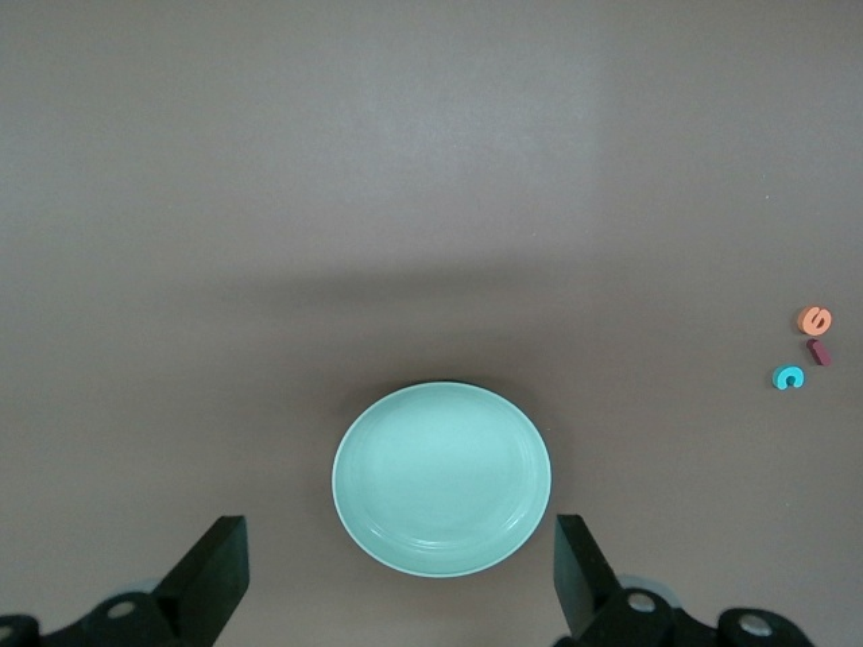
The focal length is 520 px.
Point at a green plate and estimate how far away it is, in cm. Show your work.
Position in the image: (441, 471)
Edge pixels: (332, 479), (549, 479)
Size in the image = 549 − 332 = 217 px
True size ≈ 19.6 cm
Distance = focal length × true size ÷ size in the image = 520 × 19.6 ÷ 217 = 47.0 cm
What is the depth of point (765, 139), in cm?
42.8
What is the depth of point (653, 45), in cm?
40.9
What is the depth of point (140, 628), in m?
0.098
